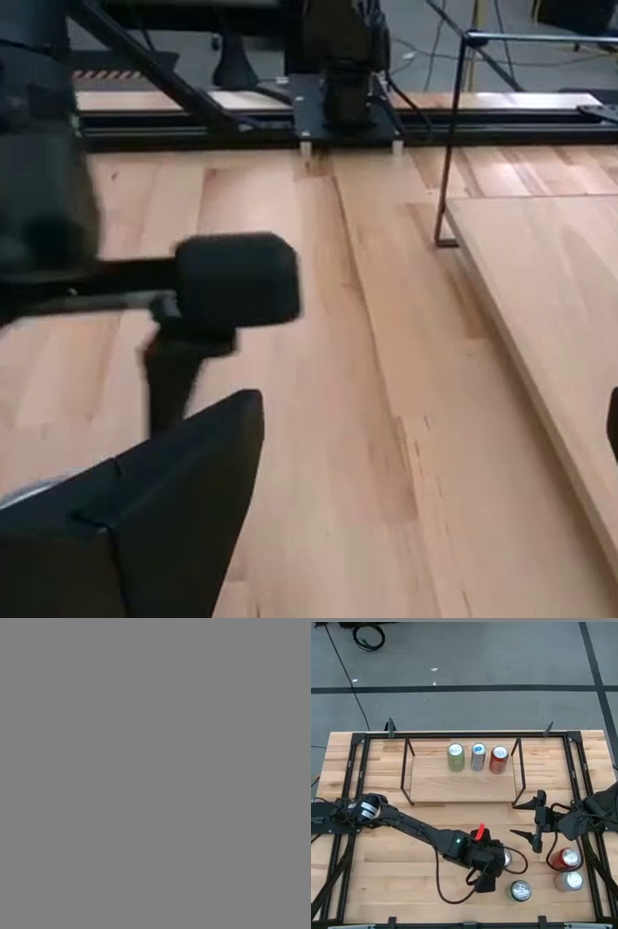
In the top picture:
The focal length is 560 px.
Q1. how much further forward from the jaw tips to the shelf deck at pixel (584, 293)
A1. about 286 mm

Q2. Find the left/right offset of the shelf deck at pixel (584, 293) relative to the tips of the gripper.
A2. right by 128 mm

